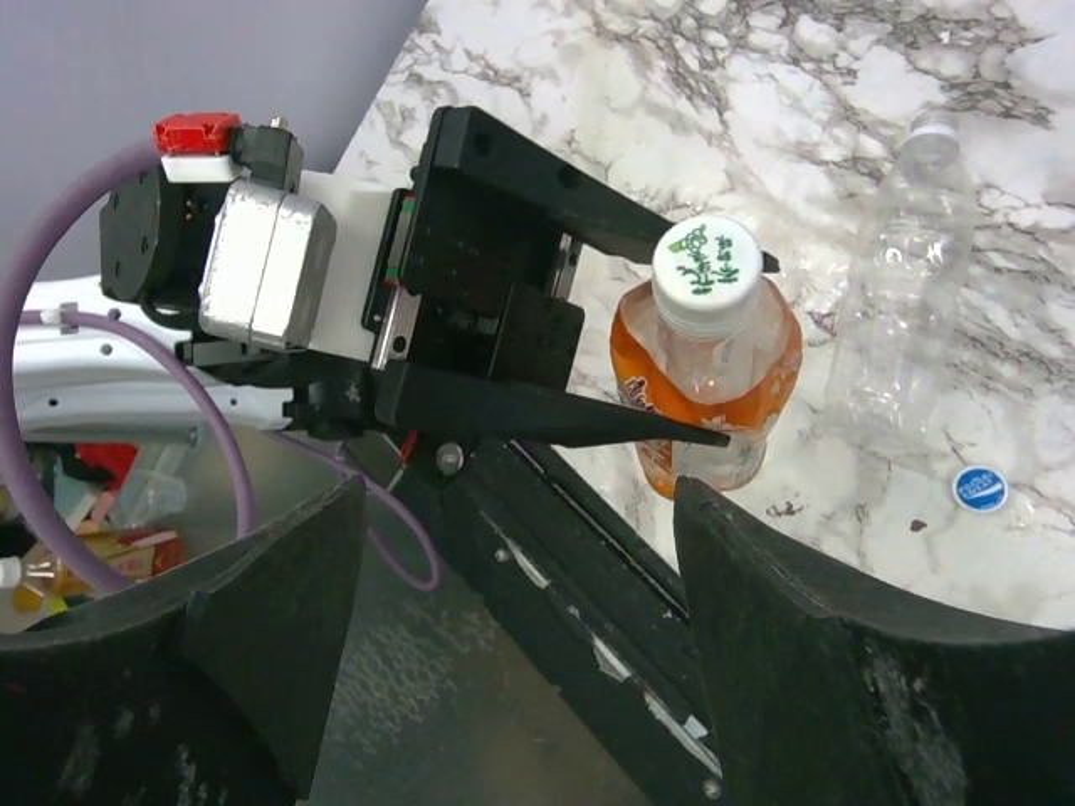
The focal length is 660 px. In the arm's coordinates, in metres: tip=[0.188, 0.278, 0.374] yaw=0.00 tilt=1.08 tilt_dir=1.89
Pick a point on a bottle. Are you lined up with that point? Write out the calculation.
Bottle: at (707, 336)
Spot straight below the gripper: (803, 484)
Offset right in the picture ≈ 0.028 m (as if seen from straight overhead; perspective puts the point's pixel left of the landing spot)
Offset up in the picture ≈ 0.044 m
Picture right, in the arm's axes = (cos(yaw), sin(yaw)) = (cos(0.00), sin(0.00)) = (1.000, 0.000)
Picture up, in the arm's axes = (-sin(yaw), cos(yaw)) = (0.000, 1.000)
Move = offset right × picture right + offset up × picture up = 0.028 × (1.000, 0.000) + 0.044 × (0.000, 1.000) = (0.028, 0.044) m
Goal = tip + move = (0.188, 0.278) + (0.028, 0.044) = (0.216, 0.322) m
Length of the move = √(0.028² + 0.044²) = 0.052 m
Lined up (within 0.02 m)? 0.052 ≥ 0.02, so no
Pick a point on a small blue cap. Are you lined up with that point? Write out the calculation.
Small blue cap: at (980, 487)
Spot straight below the gripper: (803, 484)
Offset right in the picture ≈ 0.104 m
Offset up in the picture ≈ -0.003 m
Picture right, in the arm's axes = (cos(yaw), sin(yaw)) = (cos(0.00), sin(0.00)) = (1.000, 0.000)
Picture up, in the arm's axes = (-sin(yaw), cos(yaw)) = (0.000, 1.000)
Move = offset right × picture right + offset up × picture up = 0.104 × (1.000, 0.000) + (-0.003) × (0.000, 1.000) = (0.104, -0.003) m
Goal = tip + move = (0.188, 0.278) + (0.104, -0.003) = (0.292, 0.275) m
Length of the move = √(0.104² + (-0.003)²) = 0.104 m
Lined up (within 0.02 m)? 0.104 ≥ 0.02, so no
